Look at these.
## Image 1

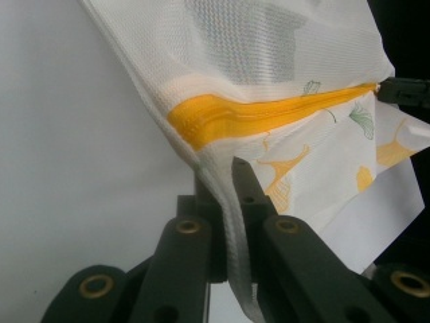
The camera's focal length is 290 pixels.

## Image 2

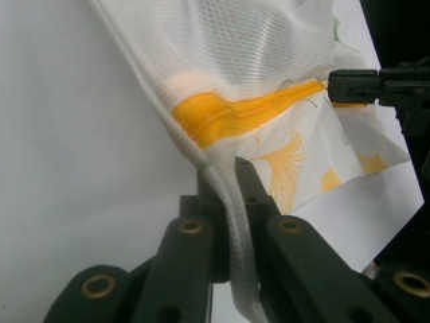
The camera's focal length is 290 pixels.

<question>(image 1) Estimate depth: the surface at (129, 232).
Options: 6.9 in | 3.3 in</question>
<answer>6.9 in</answer>
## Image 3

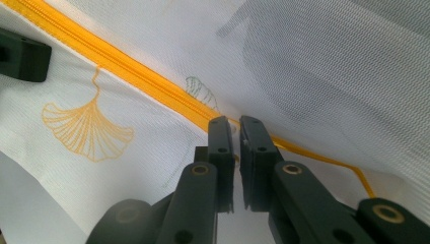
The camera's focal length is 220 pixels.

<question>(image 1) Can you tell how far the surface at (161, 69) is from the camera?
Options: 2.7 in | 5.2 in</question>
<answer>5.2 in</answer>
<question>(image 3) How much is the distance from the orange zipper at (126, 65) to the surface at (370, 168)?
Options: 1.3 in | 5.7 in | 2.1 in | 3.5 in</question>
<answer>5.7 in</answer>
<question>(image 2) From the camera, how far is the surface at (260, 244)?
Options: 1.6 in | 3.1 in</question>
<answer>3.1 in</answer>
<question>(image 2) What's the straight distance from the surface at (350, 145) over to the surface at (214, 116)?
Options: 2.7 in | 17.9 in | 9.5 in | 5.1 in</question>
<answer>9.5 in</answer>
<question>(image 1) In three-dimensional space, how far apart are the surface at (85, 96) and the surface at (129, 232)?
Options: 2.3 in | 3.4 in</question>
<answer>3.4 in</answer>
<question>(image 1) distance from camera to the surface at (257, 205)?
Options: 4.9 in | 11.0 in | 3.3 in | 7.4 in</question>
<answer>3.3 in</answer>
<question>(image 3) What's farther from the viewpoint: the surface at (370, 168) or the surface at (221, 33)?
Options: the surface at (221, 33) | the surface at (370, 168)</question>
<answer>the surface at (221, 33)</answer>
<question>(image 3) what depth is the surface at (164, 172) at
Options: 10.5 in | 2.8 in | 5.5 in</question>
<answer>5.5 in</answer>
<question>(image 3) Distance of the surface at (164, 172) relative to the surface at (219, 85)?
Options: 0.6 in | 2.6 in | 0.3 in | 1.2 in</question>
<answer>2.6 in</answer>
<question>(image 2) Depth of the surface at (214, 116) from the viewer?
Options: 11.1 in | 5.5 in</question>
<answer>5.5 in</answer>
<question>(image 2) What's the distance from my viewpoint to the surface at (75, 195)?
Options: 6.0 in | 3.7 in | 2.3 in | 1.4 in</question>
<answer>6.0 in</answer>
